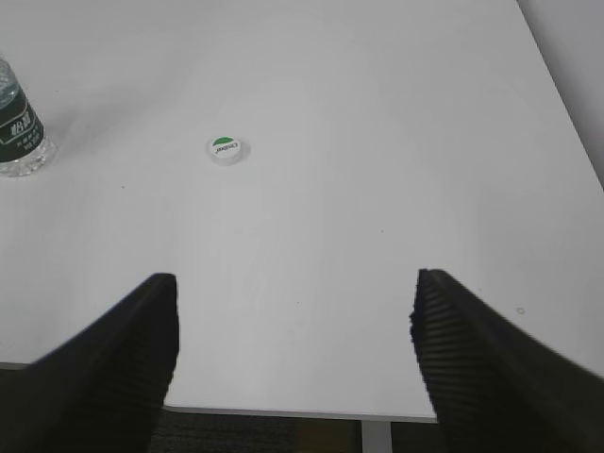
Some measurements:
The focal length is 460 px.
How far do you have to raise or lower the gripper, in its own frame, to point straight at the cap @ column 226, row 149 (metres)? 0.060 down
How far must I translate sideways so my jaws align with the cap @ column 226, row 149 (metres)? 0.066 left
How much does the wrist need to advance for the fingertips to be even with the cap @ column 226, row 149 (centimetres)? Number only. 33.7
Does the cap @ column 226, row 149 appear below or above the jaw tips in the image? above
